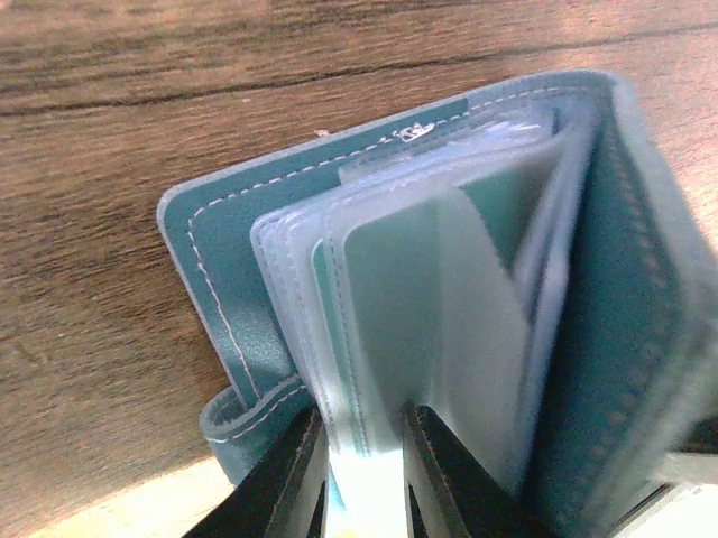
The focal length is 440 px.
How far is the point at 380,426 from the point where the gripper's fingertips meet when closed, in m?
0.004

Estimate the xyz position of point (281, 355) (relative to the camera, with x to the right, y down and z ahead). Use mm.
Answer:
(-16, 16, 83)

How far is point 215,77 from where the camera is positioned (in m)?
0.064

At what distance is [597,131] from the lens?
0.274 feet

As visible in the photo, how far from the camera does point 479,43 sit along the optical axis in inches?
3.24

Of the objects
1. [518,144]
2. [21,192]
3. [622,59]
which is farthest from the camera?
[622,59]

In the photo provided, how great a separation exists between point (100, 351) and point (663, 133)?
0.486 ft

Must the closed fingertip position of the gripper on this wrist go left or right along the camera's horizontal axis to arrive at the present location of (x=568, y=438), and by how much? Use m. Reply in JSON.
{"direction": "right", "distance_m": 0.037}

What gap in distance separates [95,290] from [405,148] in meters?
0.056

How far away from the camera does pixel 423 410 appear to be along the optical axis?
87 mm

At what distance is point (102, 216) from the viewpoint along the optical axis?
64 mm

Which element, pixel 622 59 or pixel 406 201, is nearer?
pixel 406 201

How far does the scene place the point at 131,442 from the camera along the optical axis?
8.2 centimetres

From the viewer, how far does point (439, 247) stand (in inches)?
3.13

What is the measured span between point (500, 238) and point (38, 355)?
3.22 inches

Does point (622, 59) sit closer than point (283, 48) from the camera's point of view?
No

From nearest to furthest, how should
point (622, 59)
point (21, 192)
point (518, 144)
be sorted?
point (21, 192) → point (518, 144) → point (622, 59)

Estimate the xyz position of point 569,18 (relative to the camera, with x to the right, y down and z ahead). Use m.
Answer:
(0.043, -0.053, 0.090)

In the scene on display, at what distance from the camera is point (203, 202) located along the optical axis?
0.068m

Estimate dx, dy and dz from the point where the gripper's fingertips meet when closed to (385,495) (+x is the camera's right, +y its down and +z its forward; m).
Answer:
(0.005, 0.022, 0.016)

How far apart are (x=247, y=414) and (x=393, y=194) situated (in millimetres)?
51

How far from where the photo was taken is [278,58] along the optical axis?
67 millimetres

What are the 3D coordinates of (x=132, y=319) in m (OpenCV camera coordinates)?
(-0.038, 0.008, 0.072)

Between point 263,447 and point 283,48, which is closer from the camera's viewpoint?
point 283,48

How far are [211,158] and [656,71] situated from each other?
112 mm

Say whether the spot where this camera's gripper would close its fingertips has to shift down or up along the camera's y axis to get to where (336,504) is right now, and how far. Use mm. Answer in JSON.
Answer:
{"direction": "down", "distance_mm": 23}
